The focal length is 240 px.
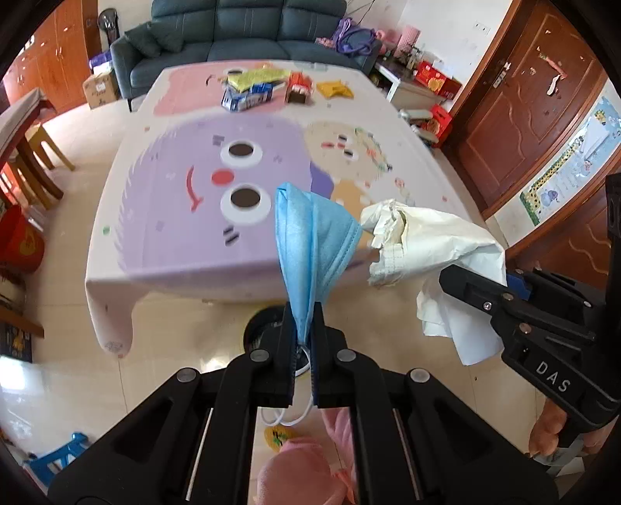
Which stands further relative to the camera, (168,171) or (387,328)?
(387,328)

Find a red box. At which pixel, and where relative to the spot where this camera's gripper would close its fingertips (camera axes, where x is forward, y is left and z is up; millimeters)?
[300,88], offset (294, 9, 362)

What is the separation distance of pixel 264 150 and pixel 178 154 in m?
0.141

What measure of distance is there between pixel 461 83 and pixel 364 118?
2068 mm

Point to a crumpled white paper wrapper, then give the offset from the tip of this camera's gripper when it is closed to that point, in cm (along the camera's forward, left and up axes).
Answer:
[423, 245], offset (1.9, -8.2, 3.5)

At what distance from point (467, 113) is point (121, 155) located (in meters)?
2.528

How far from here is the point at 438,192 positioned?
0.407 metres

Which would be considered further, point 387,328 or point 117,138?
point 117,138

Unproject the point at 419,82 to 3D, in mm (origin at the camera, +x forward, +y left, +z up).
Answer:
(1630, -1056, 1496)

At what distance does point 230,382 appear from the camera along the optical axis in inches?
2.37

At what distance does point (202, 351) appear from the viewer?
770mm

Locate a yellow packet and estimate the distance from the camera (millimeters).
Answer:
(335, 89), 509 millimeters

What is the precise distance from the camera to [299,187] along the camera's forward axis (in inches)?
13.21

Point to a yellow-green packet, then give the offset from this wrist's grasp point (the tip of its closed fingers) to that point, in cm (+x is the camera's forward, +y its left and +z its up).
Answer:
(258, 77), offset (31.7, 10.5, 42.3)

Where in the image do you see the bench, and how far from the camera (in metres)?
(163,233), 0.260 metres

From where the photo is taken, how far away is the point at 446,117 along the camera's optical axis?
165.9 cm

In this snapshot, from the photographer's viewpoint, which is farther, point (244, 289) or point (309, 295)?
point (244, 289)

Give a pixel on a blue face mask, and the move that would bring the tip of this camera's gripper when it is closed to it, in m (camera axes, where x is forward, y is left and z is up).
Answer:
(313, 241), offset (-0.013, -0.004, 0.037)

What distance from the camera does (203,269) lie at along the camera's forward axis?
0.254 metres

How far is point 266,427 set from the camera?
2.233 ft

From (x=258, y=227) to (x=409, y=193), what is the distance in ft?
0.869

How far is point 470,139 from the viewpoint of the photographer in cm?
172.7

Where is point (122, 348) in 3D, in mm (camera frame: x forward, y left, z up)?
(313, 332, -187)
